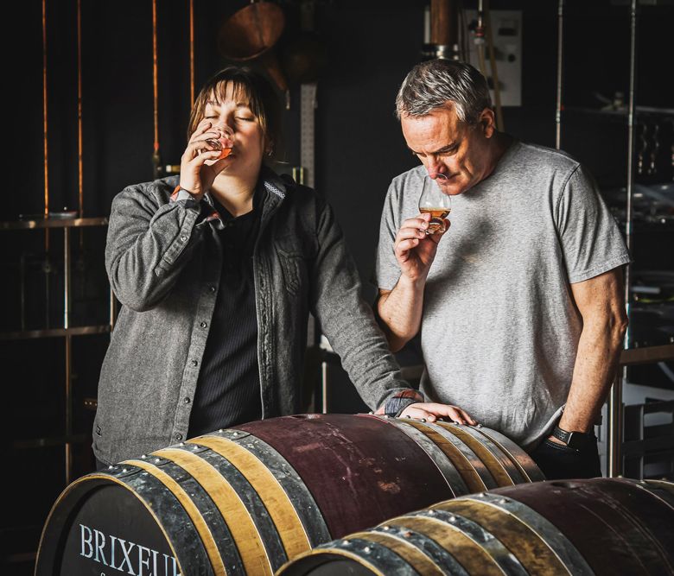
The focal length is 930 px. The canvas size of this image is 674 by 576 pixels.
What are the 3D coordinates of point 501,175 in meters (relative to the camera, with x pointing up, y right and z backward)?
(0.24, 0.35, -1.99)

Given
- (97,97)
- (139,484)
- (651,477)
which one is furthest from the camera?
(97,97)

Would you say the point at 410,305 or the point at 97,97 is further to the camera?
the point at 97,97

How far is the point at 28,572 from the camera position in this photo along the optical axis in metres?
3.71

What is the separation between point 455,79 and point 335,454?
796mm

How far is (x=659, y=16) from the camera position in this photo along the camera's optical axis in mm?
5316

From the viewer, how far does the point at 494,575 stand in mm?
1230

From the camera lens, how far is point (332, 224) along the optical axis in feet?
7.08

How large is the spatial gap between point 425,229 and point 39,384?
263 centimetres

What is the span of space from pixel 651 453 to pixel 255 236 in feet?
6.33

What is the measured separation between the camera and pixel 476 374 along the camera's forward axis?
196 cm

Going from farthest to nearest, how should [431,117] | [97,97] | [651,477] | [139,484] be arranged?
[97,97] → [651,477] → [431,117] → [139,484]

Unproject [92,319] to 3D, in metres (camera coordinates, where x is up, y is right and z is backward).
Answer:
(-0.14, -1.07, -4.08)

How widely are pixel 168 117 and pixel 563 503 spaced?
10.7 ft

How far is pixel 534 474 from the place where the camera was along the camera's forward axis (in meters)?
1.79

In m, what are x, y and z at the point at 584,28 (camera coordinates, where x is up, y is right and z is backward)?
(1.47, 1.40, -5.29)

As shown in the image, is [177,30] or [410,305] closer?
[410,305]

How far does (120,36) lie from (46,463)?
1.88 meters

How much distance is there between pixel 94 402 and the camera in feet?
11.0

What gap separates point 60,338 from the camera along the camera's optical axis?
4027 mm

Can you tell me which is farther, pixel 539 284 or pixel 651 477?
pixel 651 477

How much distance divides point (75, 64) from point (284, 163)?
2.06 meters

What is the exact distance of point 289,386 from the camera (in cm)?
202
